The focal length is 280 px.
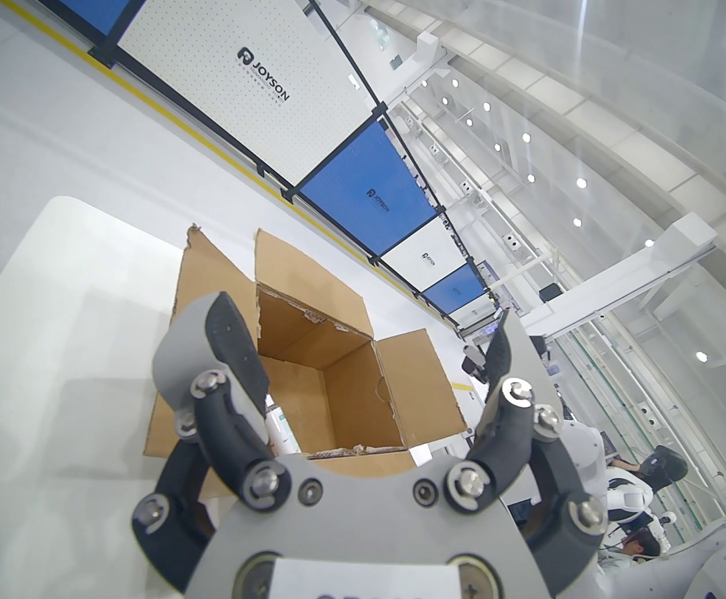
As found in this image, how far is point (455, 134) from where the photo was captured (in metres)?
6.600

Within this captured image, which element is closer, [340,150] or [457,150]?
[340,150]

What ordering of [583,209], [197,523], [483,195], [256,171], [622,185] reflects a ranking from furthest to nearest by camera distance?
[483,195]
[583,209]
[622,185]
[256,171]
[197,523]

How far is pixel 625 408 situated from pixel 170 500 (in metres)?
8.005

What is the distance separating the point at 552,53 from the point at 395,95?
3078mm

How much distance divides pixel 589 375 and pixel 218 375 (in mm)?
7878

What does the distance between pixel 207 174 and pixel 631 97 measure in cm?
541.9

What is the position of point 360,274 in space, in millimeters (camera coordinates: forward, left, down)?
(3143, 20, -289)

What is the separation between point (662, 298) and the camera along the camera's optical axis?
4.806 meters

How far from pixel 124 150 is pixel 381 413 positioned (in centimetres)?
174.1

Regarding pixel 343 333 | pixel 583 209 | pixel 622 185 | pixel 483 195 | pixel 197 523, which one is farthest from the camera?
pixel 483 195

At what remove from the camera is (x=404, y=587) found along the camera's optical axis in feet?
0.139

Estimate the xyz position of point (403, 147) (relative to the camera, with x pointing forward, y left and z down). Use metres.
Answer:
(2.493, -0.369, -1.407)

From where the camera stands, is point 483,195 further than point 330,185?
Yes

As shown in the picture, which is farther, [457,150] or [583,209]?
[457,150]

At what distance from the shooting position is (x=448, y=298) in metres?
4.870

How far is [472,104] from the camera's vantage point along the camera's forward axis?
5978 mm

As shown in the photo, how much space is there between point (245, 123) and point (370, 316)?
1918 millimetres

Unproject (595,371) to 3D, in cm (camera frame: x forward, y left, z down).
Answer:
(579.4, -521.1, 161.0)

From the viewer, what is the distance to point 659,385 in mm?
4886

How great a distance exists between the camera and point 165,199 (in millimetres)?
1362

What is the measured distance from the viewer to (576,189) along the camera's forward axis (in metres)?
4.961

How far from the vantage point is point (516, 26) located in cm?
414.2
